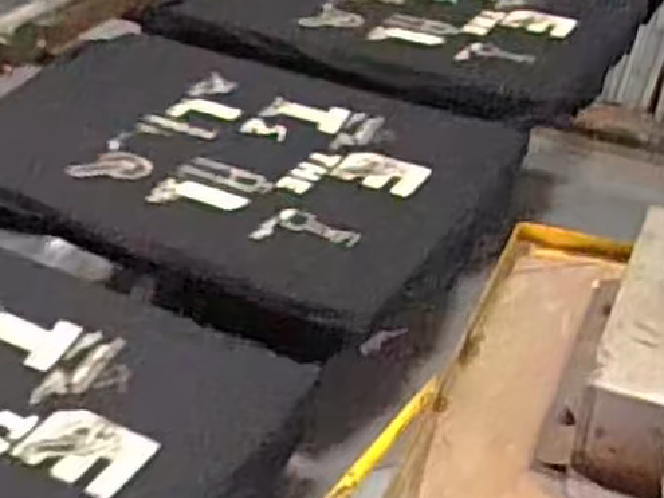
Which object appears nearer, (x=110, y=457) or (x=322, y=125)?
(x=110, y=457)

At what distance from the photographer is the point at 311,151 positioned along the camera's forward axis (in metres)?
1.114

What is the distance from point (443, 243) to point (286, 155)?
0.207 m

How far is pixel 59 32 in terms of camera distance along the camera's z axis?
4.359 feet

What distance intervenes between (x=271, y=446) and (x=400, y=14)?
0.710 meters

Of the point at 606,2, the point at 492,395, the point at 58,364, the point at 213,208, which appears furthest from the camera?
the point at 606,2

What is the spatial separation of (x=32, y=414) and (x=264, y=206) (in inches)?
13.43

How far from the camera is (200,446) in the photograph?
2.942ft

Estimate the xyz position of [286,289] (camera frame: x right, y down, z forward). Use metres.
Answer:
(-0.043, 0.038, 0.953)

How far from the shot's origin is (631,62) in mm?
2563

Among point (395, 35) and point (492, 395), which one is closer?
point (492, 395)

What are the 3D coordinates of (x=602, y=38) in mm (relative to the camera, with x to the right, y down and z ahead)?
(429, -333, 1624)

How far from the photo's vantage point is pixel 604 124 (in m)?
2.751

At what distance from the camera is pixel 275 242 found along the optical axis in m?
0.992

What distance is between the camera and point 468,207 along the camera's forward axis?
1.077 metres

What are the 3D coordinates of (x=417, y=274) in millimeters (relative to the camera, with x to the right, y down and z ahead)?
(83, 25, 979)

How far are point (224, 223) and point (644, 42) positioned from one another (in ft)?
6.043

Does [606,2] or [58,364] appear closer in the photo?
[58,364]

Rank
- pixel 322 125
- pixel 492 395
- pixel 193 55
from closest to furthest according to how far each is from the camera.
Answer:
1. pixel 492 395
2. pixel 322 125
3. pixel 193 55

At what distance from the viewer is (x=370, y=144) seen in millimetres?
1132

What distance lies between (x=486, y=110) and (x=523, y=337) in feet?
1.560

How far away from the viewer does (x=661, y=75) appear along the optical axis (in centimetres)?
254.5

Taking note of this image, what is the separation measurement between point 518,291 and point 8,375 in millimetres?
420
